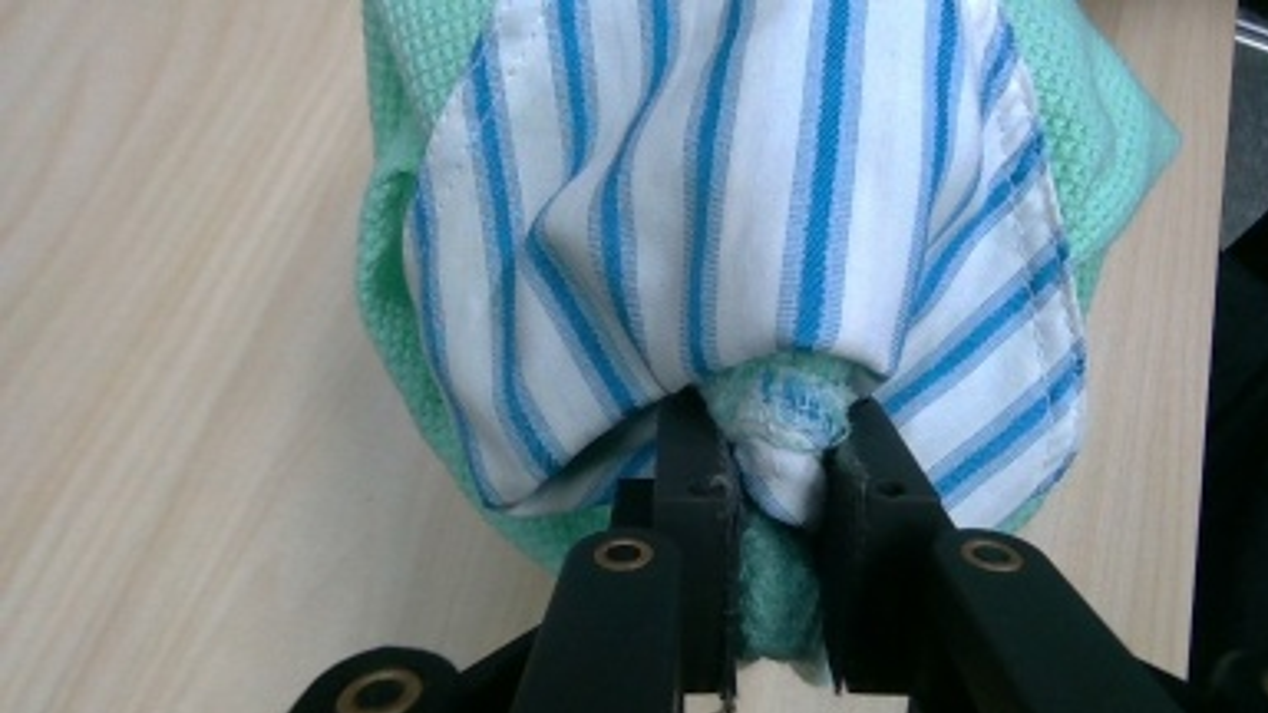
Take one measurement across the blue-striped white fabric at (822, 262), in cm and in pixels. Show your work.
Actual size ≈ 8.7 cm
Edges: (407, 262), (1064, 262)
Size in the image = 1064 - 407 = 657 px
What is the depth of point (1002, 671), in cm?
5.6
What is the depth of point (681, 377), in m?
0.091
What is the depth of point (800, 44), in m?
0.078
